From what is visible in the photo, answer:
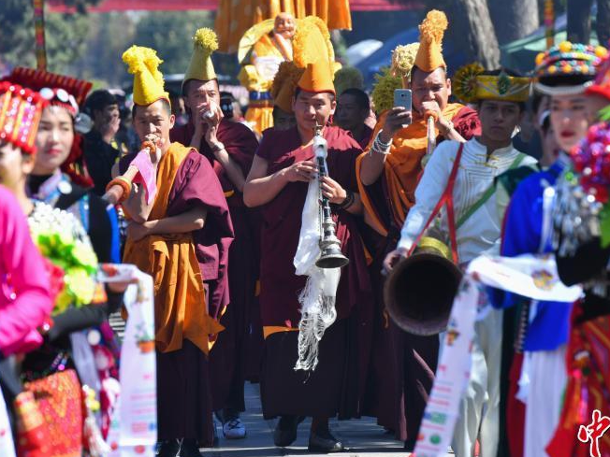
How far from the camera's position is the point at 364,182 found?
56.4ft

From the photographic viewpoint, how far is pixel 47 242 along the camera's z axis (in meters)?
10.7

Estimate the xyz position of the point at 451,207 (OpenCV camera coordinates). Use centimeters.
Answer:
(69, -10, 1419)

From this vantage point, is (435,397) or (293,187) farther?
(293,187)

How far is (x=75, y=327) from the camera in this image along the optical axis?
10.7m

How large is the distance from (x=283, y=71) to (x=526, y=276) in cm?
821

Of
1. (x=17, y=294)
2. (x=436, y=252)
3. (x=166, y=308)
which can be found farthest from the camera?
(x=166, y=308)

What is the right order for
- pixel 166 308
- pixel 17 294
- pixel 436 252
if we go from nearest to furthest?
pixel 17 294 → pixel 436 252 → pixel 166 308

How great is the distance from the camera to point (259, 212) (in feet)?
62.0

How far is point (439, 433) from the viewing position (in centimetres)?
1047

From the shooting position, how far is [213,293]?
17452 millimetres

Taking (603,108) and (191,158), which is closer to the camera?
(603,108)

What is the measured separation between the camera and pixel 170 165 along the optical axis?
54.5 ft

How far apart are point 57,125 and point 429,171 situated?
11.0 ft

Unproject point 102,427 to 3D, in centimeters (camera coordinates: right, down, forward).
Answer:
(-75, 74, 1117)

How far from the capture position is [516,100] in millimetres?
14078

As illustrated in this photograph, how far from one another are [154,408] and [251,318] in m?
8.04

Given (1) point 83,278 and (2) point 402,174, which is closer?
(1) point 83,278

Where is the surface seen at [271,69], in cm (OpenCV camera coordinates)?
(-28, -133, 2530)

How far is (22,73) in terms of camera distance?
11.4 m

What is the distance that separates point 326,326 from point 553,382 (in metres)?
6.37

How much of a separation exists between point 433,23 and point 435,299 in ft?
13.7

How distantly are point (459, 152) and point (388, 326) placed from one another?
10.4ft
